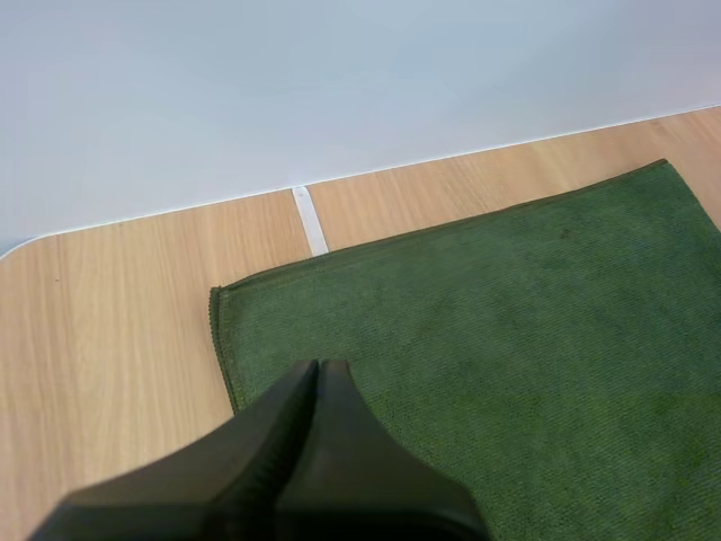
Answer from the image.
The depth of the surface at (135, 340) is 11in.
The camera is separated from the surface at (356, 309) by 11in.
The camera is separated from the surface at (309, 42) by 9in.
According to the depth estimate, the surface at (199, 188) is 12in from the camera.
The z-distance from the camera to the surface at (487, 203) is 13in.
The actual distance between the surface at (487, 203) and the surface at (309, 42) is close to 7in.
